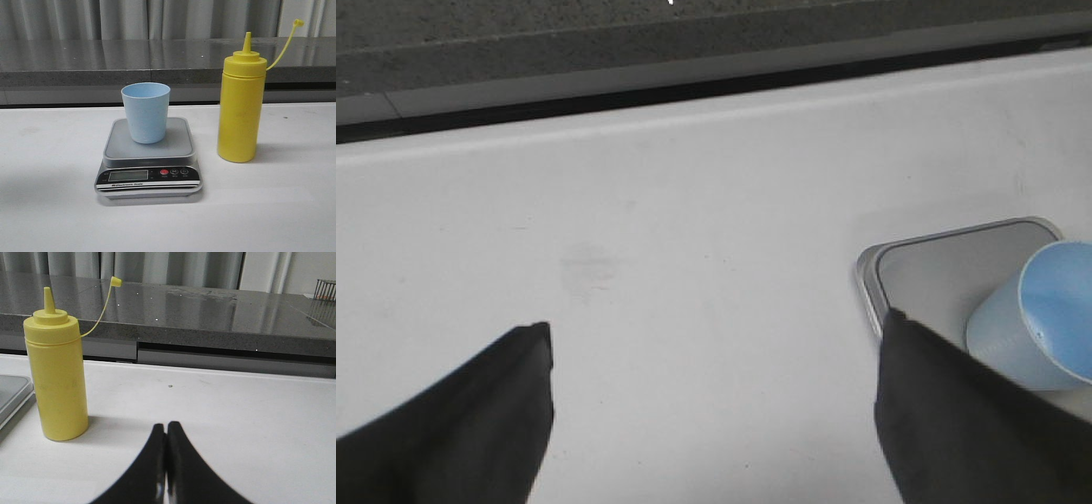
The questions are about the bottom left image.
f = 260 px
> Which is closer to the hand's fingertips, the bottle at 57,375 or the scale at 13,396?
bottle
